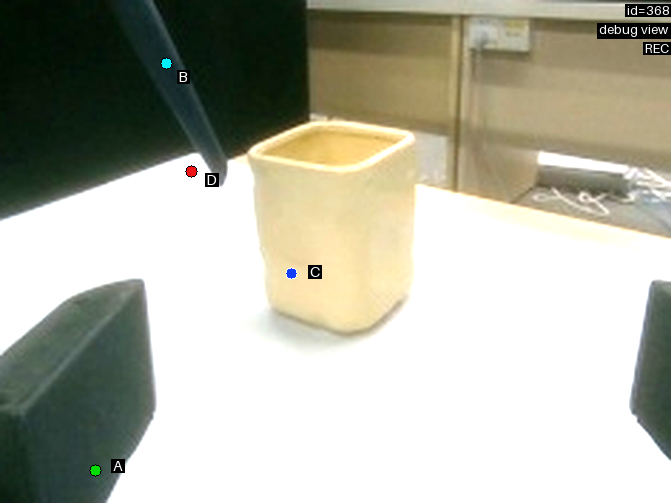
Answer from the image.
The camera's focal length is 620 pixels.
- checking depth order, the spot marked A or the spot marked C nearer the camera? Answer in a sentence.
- That would be the spot marked A.
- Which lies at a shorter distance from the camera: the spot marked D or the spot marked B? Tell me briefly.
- Should be the spot marked B.
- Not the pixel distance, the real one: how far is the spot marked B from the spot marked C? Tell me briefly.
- ~5.7 in
